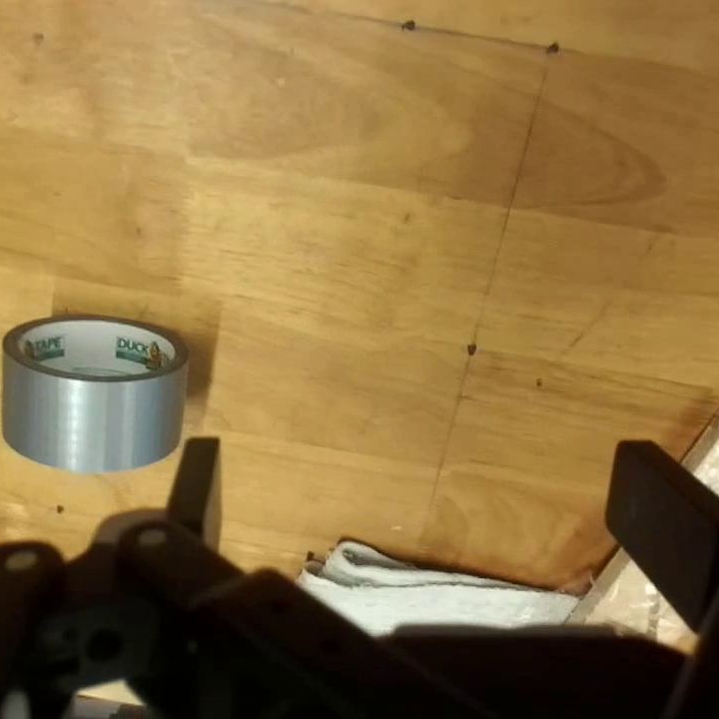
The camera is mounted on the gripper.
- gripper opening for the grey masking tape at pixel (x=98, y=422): 8.6cm
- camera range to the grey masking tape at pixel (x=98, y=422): 33.8cm
